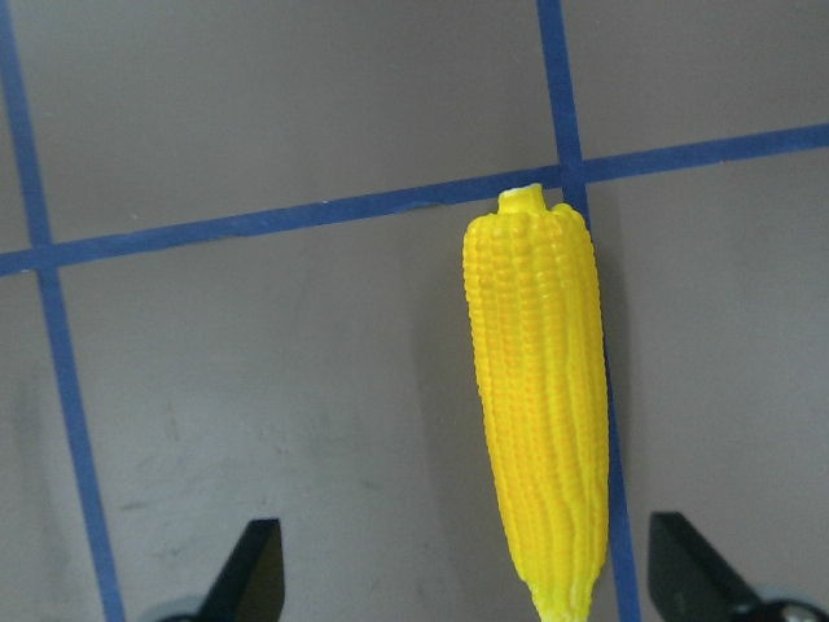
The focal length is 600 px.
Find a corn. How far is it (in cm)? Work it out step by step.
Pixel: (531, 281)
Opposite edges: (483, 412), (606, 397)
Size in the image = √((606 - 483)² + (412 - 397)²) = 124 px
Physical size ≈ 4.7 cm
Distance from the camera = focal length · physical size / size in the image = 600 · 4.7 / 124 = 22.7 cm
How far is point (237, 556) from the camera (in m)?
0.126
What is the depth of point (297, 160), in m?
0.258
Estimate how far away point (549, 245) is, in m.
0.215
